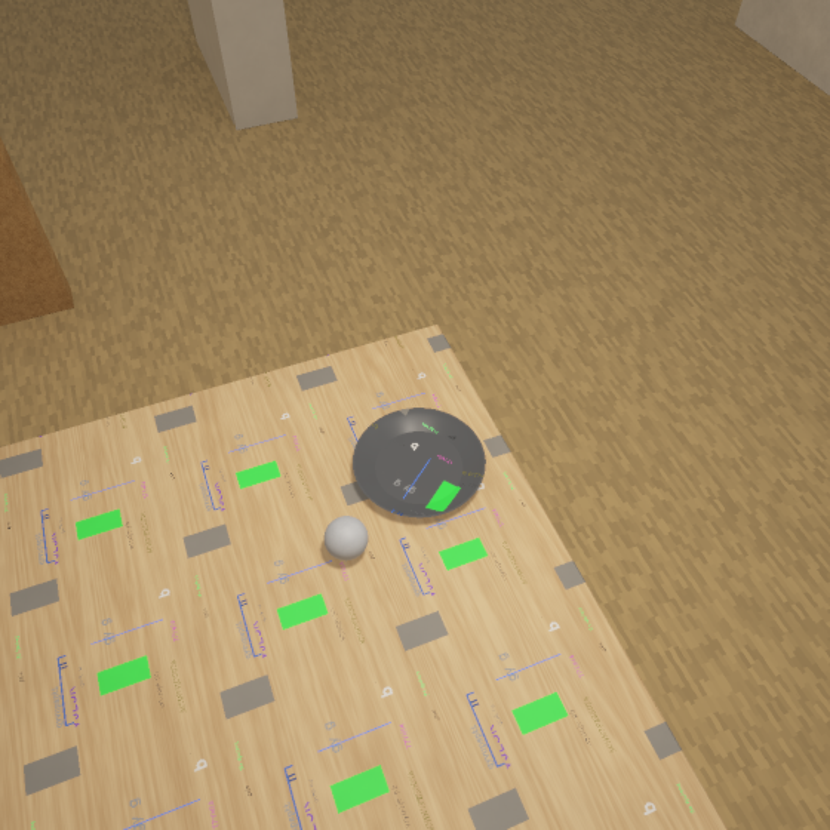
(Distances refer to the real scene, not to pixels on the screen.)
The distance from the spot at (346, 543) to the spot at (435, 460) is 151 mm.
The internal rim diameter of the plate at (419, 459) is 136 mm.
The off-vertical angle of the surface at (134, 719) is 90°.
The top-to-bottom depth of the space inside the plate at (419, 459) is 12 mm.
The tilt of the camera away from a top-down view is 38°.
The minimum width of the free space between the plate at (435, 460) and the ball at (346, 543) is 29 mm.
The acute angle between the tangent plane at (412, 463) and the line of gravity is 90°.
